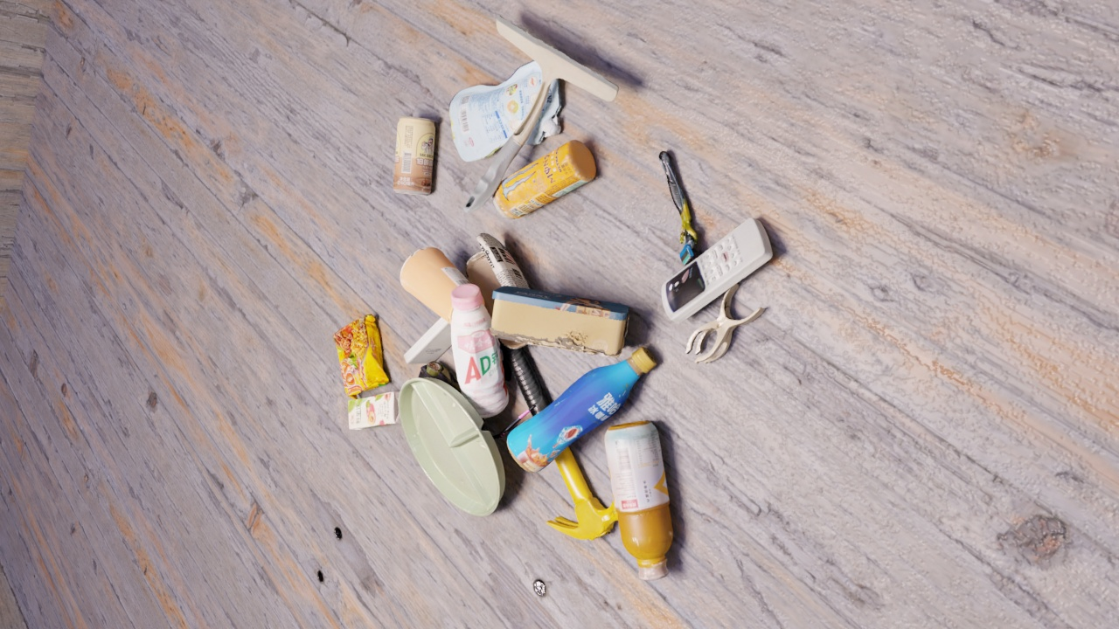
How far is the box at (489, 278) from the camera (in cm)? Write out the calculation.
Edge pixels: (478, 251), (525, 345)
Actual size ≈ 14.6 cm
Size in the image = sqrt((525 - 478)^2 + (345 - 251)^2) = 105 px
Focal length ≈ 800 px
Distance = focal length * actual size / size in the image = 800 * 14.6 / 105 = 111.2 cm
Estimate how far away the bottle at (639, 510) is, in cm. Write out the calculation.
Edge pixels: (629, 423), (654, 579)
Actual size ≈ 19.6 cm
Size in the image = sqrt((654 - 629)^2 + (579 - 423)^2) = 158 px
Distance = focal length * actual size / size in the image = 800 * 19.6 / 158 = 99.2 cm
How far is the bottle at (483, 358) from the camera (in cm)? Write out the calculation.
Edge pixels: (462, 284), (489, 418)
Actual size ≈ 18.8 cm
Size in the image = sqrt((489 - 462)^2 + (418 - 284)^2) = 137 px
Distance = focal length * actual size / size in the image = 800 * 18.8 / 137 = 109.8 cm
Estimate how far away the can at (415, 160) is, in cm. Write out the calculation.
Edge pixels: (417, 117), (412, 194)
Actual size ≈ 11.9 cm
Size in the image = sqrt((417 - 412)^2 + (194 - 117)^2) = 77 px
Distance = focal length * actual size / size in the image = 800 * 11.9 / 77 = 123.6 cm
